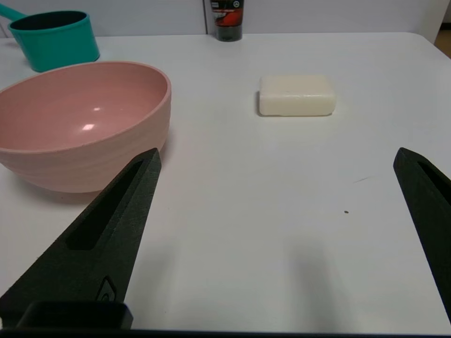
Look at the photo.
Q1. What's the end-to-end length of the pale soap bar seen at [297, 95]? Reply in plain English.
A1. 8.6 centimeters end to end.

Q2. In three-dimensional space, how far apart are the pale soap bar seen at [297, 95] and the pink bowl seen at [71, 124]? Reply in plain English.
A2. Estimated: 23.8 centimeters.

